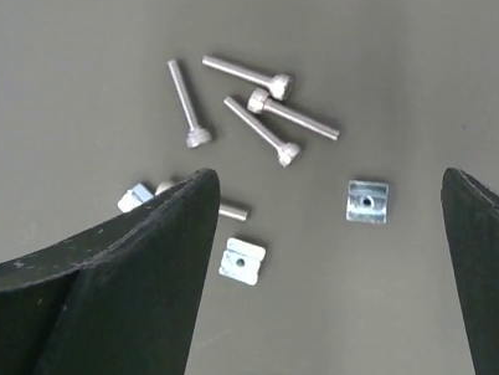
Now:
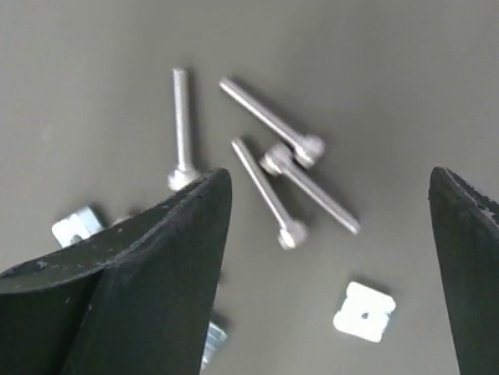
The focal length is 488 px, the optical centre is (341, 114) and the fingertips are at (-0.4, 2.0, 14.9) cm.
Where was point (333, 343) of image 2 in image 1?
[345, 232]
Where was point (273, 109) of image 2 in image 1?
[248, 66]
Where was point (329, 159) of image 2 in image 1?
[302, 89]
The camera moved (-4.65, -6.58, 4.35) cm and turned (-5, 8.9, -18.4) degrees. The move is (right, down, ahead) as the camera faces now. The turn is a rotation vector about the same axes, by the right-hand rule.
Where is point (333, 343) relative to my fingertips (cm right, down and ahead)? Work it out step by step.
In image 1: (345, 232)
Lens distortion: small
With the camera's turn undone = (345, 232) rotated by (5, -8.9, 18.4) degrees = (240, 173)
Disparity in y = 173 - 343 = -170 px
Pixels from centre = 173 - 114 = 59 px
Depth = (focal length × move down - pixels from centre × move ahead) / disparity = (488 × (-6.58) - 59 × 4.35) / (-170) = (-3211.04 - 256.65) / (-170) = -3467.69 / (-170) = 20.4 cm
Right of the camera = (x - centre x) × depth / focal length = (333 - 341) × 20.4 / 488 = -0.3 cm
Down from the camera = (y - centre y) × depth / focal length = (343 - 114) × 20.4 / 488 = 9.6 cm
Offset = (right, down, depth) - fingertips = (-0.3, 9.6, 20.4) - (-0.4, 2.0, 14.9) = (0.1, 7.6, 5.5) cm
Would closing now pinch that exact spot? no
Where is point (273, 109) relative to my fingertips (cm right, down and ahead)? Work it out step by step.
In image 1: (248, 66)
Lens distortion: small
With the camera's turn undone = (248, 66) rotated by (5, -8.9, 18.4) degrees = (194, -21)
Disparity in y = -21 - 109 = -130 px
Pixels from centre = -21 - 114 = -135 px
Depth = (focal length × move down - pixels from centre × move ahead) / disparity = (488 × (-6.58) - (-135) × 4.35) / (-130) = (-3211.04 - (-587.25)) / (-130) = -2623.79 / (-130) = 20.2 cm
Right of the camera = (x - centre x) × depth / focal length = (273 - 341) × 20.2 / 488 = -2.8 cm
Down from the camera = (y - centre y) × depth / focal length = (109 - 114) × 20.2 / 488 = -0.2 cm
Offset = (right, down, depth) - fingertips = (-2.8, -0.2, 20.2) - (-0.4, 2.0, 14.9) = (-2.4, -2.2, 5.3) cm
Would closing now pinch that exact spot? no
